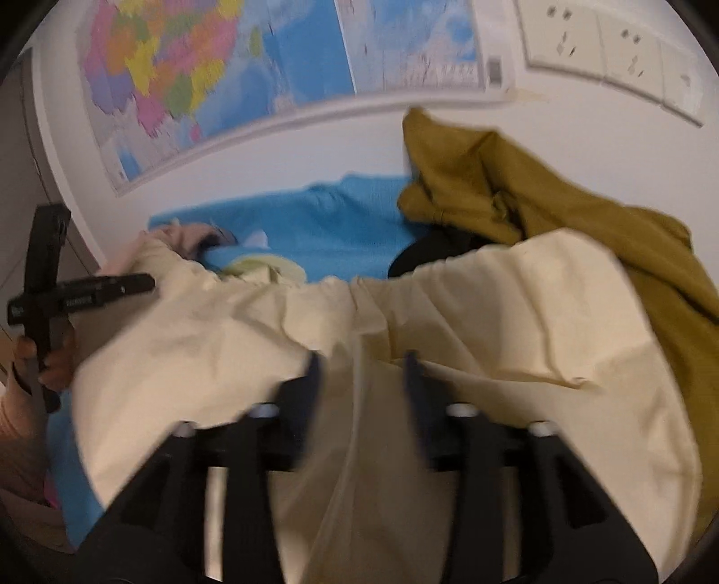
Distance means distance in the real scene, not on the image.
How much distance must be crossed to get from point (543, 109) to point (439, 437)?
0.996ft

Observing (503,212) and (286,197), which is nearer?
(503,212)

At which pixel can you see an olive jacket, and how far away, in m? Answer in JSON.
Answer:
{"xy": [561, 193], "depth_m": 0.173}

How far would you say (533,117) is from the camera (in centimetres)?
19.8

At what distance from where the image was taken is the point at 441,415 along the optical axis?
7.5cm

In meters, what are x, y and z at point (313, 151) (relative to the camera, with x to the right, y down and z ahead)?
(-0.062, -0.188, 0.321)

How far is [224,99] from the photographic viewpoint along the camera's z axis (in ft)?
0.97

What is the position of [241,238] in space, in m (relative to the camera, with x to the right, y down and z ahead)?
(-0.190, -0.090, 0.400)

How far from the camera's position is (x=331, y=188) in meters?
0.32

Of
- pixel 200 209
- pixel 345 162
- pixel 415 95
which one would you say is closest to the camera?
pixel 415 95

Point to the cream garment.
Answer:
(517, 314)

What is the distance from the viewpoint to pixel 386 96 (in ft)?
0.80

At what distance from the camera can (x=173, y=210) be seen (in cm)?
50.4

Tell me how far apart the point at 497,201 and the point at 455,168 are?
0.161ft

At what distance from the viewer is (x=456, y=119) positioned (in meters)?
0.24

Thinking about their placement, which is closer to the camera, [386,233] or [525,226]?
[525,226]

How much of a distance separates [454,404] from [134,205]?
876 millimetres

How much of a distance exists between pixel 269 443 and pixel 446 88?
31.7 centimetres

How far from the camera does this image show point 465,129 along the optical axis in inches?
8.62
